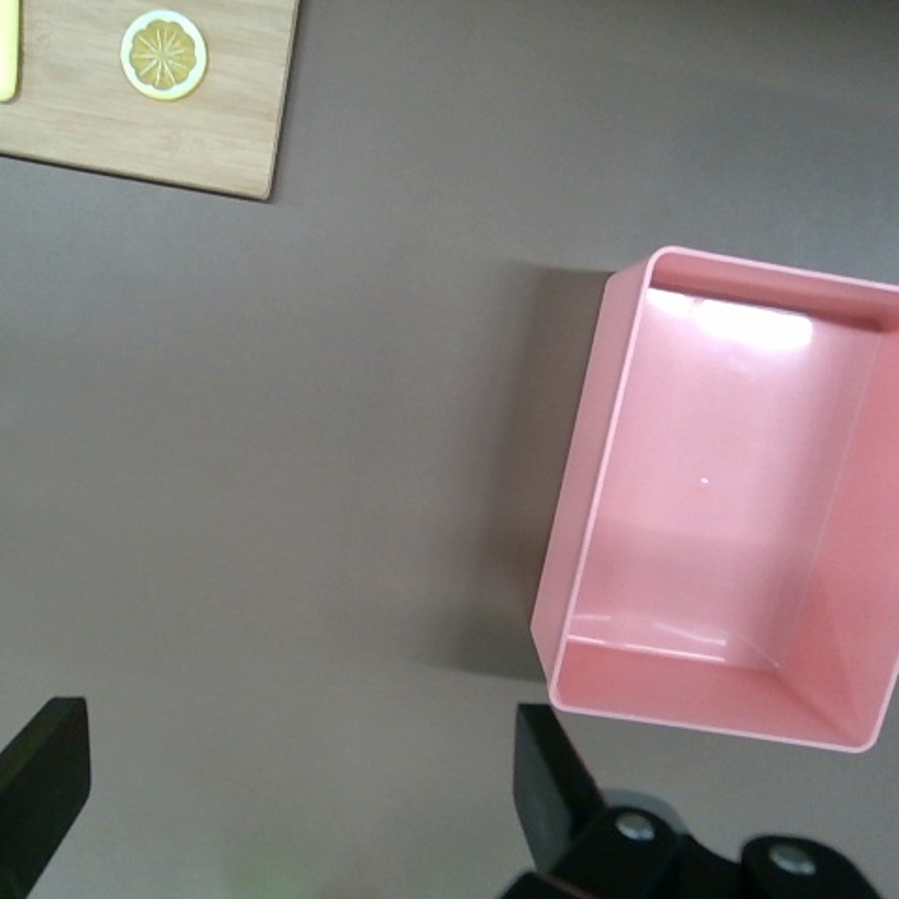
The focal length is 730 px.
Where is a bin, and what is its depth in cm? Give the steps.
Location: (575, 544)
Opposite edges: (712, 730), (793, 271)
Span in the image = sqrt((793 - 712)^2 + (730 - 271)^2) = 466 px
True span ≈ 32.4 cm
Distance from the camera = focal length * true span / span in the image = 730 * 32.4 / 466 = 50.8 cm
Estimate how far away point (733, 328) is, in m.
0.562
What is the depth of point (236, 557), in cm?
59.3
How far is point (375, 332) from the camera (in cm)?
56.0
